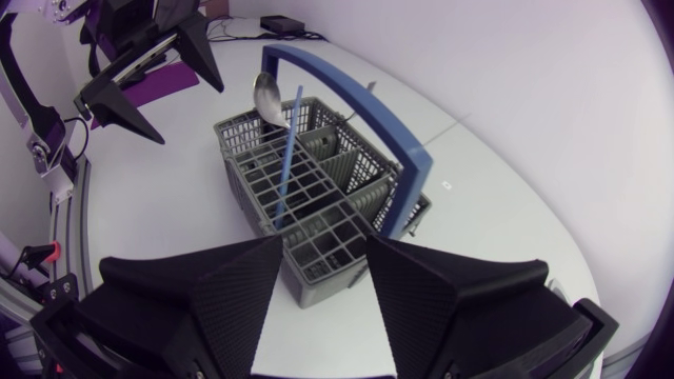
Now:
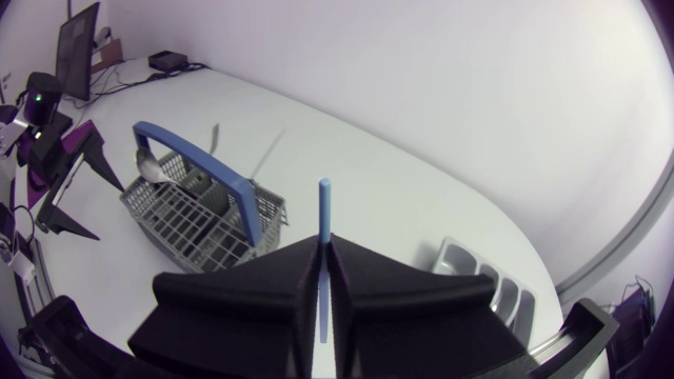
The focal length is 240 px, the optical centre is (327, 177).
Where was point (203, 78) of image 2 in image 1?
[320, 49]
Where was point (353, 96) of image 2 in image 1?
[481, 105]
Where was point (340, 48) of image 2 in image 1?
[478, 52]
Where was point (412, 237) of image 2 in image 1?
hidden
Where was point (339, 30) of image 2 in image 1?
[479, 32]
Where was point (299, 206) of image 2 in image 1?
hidden
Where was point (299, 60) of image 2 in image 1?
[431, 53]
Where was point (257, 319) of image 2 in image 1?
on the gripper
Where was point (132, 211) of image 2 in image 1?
[223, 145]
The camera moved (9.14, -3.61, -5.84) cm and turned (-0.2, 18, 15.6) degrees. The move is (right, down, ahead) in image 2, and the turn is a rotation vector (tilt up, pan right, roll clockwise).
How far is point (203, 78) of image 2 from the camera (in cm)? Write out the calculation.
In image 1: (320, 49)
Lens distortion: too large to triangulate
Depth by eye ≈ 81.2 cm
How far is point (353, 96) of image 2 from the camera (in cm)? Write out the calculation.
In image 1: (481, 105)
Lens distortion: too large to triangulate
Depth by eye ≈ 68.2 cm
